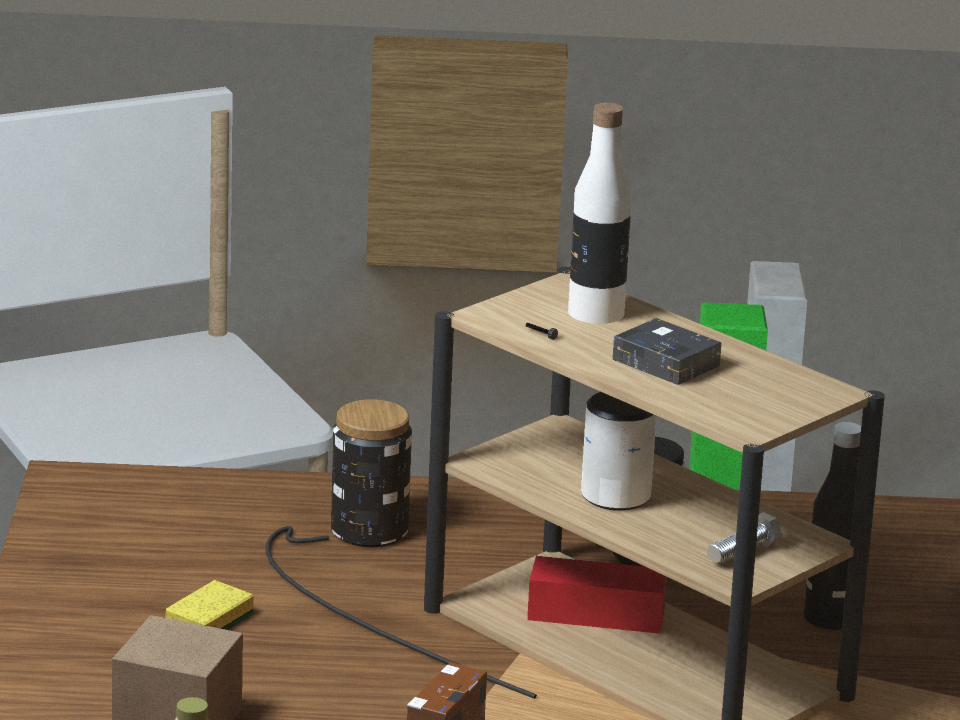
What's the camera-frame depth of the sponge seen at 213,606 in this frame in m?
3.66
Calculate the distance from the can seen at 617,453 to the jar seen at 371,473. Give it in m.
0.39
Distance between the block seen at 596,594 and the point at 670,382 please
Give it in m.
0.32
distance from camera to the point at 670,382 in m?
3.45
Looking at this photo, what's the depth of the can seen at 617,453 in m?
3.53
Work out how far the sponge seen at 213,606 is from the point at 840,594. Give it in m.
0.68
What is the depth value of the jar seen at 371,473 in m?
3.81
